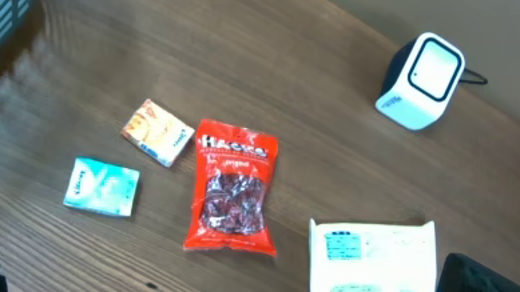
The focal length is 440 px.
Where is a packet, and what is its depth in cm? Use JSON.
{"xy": [235, 151], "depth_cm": 54.9}
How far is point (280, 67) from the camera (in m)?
0.645
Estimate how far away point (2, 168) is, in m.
0.480
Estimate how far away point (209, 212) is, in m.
0.501
